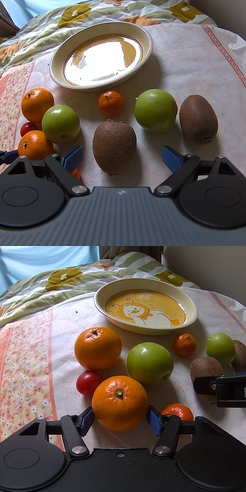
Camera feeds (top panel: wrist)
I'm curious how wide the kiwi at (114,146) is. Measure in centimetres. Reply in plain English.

Best guess: 5.0 centimeters.

